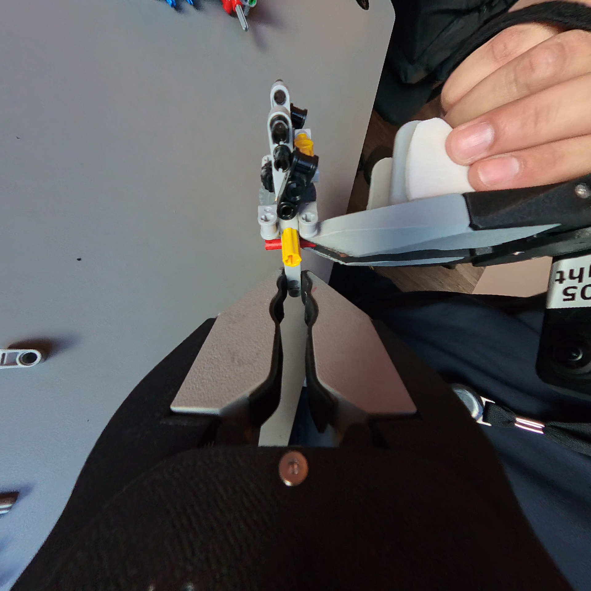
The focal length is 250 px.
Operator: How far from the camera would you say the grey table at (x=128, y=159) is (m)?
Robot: 0.14
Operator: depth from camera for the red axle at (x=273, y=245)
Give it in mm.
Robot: 116
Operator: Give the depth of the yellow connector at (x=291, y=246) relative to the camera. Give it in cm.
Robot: 11
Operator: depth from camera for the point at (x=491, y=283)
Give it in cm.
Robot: 201
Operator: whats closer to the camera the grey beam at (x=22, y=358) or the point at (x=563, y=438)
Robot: grey beam at (x=22, y=358)
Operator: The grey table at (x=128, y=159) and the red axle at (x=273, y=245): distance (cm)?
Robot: 11
